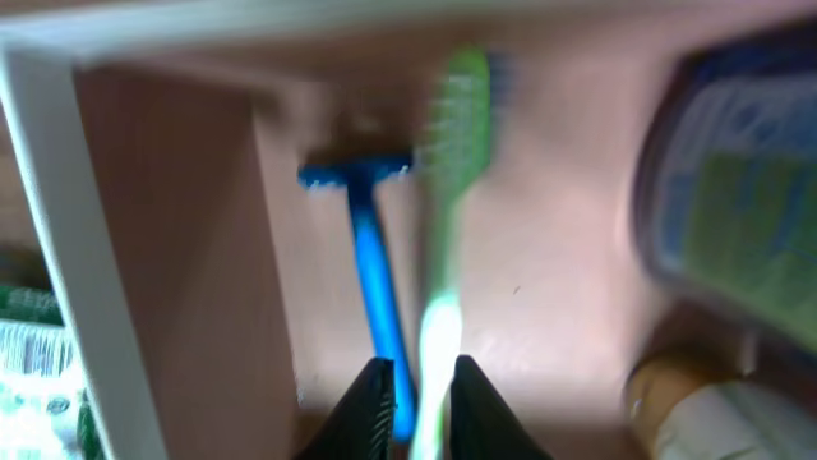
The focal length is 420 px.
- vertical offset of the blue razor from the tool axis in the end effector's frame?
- 0.026 metres up
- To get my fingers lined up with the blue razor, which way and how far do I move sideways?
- 0.017 metres to the left
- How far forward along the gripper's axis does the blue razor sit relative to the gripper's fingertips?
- 0.067 metres
